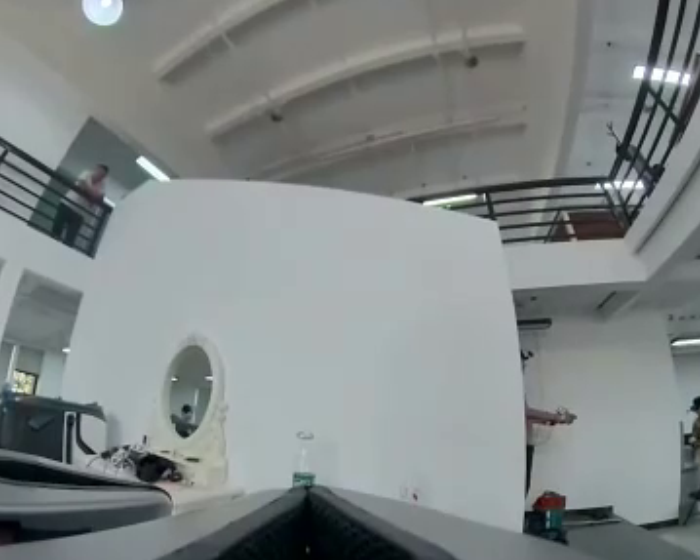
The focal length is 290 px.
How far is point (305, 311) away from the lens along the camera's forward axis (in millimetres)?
1456

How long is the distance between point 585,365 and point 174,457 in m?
4.06

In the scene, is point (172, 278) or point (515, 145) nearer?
point (172, 278)

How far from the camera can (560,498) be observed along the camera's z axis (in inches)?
74.89

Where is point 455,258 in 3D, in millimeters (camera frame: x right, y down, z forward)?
(464, -103, 1317)

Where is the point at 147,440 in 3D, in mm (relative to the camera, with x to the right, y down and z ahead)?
(-1266, 953, 1405)

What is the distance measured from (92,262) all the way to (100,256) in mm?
221

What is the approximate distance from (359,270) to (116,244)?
292.5 cm

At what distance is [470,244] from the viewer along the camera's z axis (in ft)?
4.34

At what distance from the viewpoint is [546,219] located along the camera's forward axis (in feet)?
9.88

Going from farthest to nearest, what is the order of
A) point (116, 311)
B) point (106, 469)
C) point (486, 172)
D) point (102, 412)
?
point (486, 172) > point (116, 311) > point (102, 412) > point (106, 469)

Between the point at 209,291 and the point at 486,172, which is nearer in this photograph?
the point at 209,291

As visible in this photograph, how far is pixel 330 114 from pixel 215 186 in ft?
10.67

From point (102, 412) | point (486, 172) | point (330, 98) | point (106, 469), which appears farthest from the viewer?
point (486, 172)

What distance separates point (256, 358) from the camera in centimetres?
143.7

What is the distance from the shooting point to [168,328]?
70.57 inches

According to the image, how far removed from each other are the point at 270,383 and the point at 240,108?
5.01 metres

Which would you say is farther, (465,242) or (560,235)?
(560,235)

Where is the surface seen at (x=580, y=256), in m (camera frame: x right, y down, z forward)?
(2.067, -0.295, 2.417)

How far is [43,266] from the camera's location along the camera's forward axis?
2389mm

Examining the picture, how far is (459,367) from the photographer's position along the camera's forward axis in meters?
1.10

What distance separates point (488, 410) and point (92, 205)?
480.8cm

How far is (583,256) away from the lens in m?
2.41
